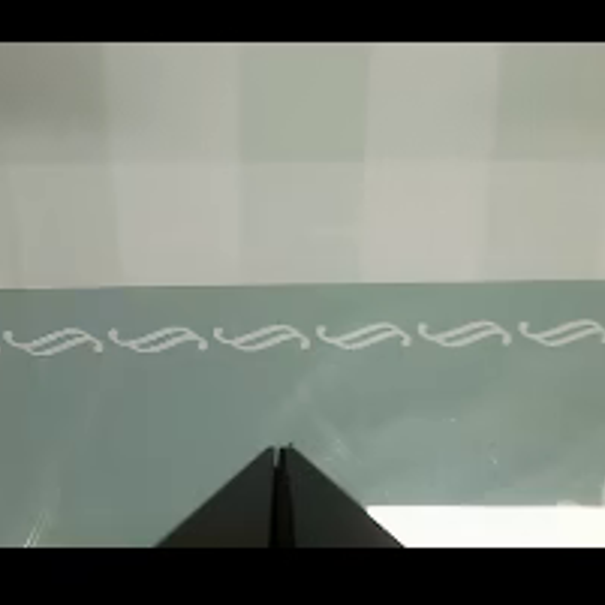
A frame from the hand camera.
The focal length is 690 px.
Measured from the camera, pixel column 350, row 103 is 22.3 cm away.
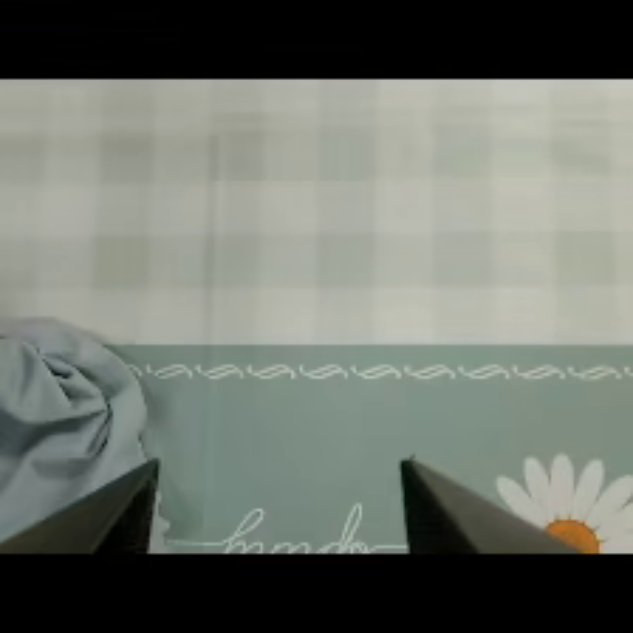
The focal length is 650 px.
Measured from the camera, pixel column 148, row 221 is 46.5 cm away.
